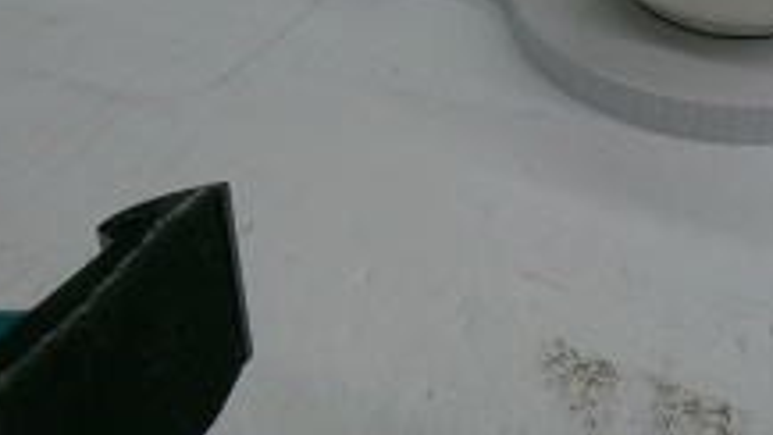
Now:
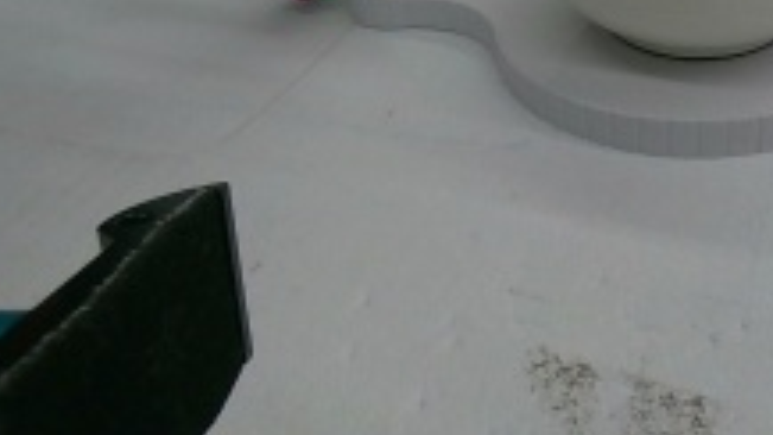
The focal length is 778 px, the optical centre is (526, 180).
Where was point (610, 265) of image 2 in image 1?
[631, 254]
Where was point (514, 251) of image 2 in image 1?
[529, 231]
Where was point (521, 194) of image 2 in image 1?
[536, 169]
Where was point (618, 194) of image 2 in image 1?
[639, 176]
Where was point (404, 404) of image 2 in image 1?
[409, 393]
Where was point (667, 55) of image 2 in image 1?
[697, 30]
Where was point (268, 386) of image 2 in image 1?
[261, 364]
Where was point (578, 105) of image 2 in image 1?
[601, 77]
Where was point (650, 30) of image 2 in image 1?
[684, 3]
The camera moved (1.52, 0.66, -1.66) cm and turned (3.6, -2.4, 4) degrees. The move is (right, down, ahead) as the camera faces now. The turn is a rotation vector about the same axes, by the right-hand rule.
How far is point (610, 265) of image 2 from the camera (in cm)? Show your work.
Match in image 1: (631, 254)
Lens distortion: small
Without the rotation = (631, 254) rotated by (-3.6, 2.4, -4) degrees = (672, 296)
Shift in x = 672 - 610 = 62 px
Pixels from centre = 672 - 526 = 146 px
Depth = (focal length × move right - pixels from centre × move ahead) / shift = (778 × 1.52 - 146 × (-1.66)) / 62 = (1182.56 - (-242.36)) / 62 = 1424.92 / 62 = 23.0 cm
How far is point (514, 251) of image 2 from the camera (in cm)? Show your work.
Match in image 1: (529, 231)
Lens distortion: small
Without the rotation = (529, 231) rotated by (-3.6, 2.4, -4) degrees = (567, 279)
Shift in x = 567 - 514 = 53 px
Pixels from centre = 567 - 526 = 41 px
Depth = (focal length × move right - pixels from centre × move ahead) / shift = (778 × 1.52 - 41 × (-1.66)) / 53 = (1182.56 - (-68.06)) / 53 = 1250.62 / 53 = 23.6 cm
